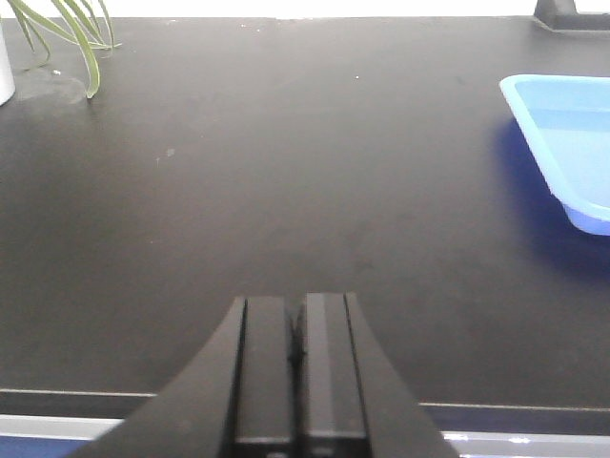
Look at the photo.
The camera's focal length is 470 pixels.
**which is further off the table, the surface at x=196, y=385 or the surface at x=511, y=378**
surface at x=196, y=385

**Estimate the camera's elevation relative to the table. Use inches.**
8.6

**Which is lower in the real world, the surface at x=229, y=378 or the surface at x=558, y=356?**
surface at x=558, y=356

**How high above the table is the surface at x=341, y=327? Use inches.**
5.5

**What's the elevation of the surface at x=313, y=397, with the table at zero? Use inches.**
5.7

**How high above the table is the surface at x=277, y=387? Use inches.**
5.5

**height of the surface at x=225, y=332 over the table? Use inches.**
5.4

